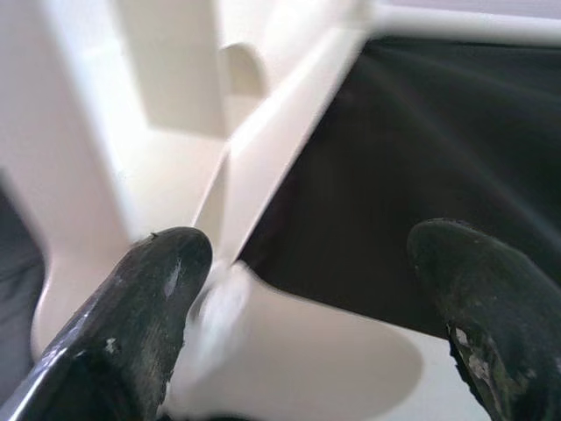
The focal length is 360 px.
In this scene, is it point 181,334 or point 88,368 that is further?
point 181,334

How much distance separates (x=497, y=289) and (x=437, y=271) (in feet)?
0.064

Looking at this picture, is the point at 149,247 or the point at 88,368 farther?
the point at 149,247

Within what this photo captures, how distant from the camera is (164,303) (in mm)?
70

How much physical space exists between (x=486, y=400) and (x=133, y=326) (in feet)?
0.225

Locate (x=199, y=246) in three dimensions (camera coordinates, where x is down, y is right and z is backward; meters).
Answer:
(0.011, -0.021, -0.091)

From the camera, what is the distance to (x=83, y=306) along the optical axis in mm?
63

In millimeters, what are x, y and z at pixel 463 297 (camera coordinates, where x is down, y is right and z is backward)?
(20, 39, -75)

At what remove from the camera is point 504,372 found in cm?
6.2

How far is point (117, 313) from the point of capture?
0.059 metres

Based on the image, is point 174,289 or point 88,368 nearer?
point 88,368

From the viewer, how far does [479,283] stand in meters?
0.071

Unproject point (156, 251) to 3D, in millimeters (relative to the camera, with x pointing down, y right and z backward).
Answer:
(10, -27, -76)

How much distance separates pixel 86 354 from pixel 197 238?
0.134 ft

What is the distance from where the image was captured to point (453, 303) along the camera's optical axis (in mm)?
78

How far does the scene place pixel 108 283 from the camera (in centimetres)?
6.6

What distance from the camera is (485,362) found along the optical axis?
67mm

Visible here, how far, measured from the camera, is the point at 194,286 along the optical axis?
0.294ft

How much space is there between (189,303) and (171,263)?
1.7 centimetres
